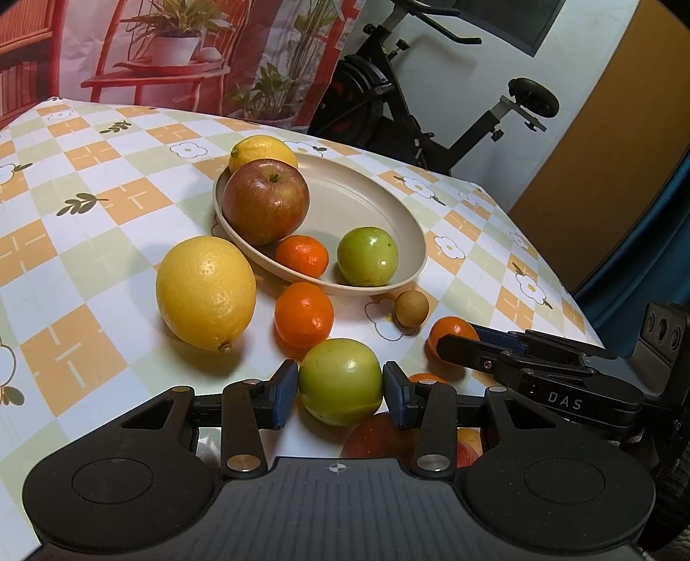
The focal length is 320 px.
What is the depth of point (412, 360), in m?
0.228
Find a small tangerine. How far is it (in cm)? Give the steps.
Location: (302, 256)
Edges: (278, 243), (327, 264)
Size in the image = √((327 - 278)² + (264 - 243)²) = 53 px
Actual size ≈ 3.7 cm
Distance from the camera = focal length · actual size / size in the image = 320 · 3.7 / 53 = 22.3 cm
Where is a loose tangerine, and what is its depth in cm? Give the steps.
Location: (304, 315)
Edges: (280, 339), (325, 294)
Size in the image = √((325 - 280)² + (339 - 294)²) = 64 px
Actual size ≈ 3.8 cm
Distance from the camera = focal length · actual size / size in the image = 320 · 3.8 / 64 = 19.0 cm
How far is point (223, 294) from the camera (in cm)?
15.1
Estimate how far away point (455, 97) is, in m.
1.209
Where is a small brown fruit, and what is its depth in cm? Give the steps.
Location: (412, 307)
Edges: (404, 328), (417, 290)
Size in the image = √((417 - 404)² + (328 - 290)²) = 40 px
Actual size ≈ 3.1 cm
Distance from the camera = focal length · actual size / size in the image = 320 · 3.1 / 40 = 24.8 cm
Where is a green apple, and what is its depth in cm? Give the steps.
Location: (367, 256)
Edges: (337, 256), (398, 256)
Size in the image = 398 - 337 = 61 px
Actual size ≈ 4.6 cm
Distance from the camera = focal length · actual size / size in the image = 320 · 4.6 / 61 = 24.1 cm
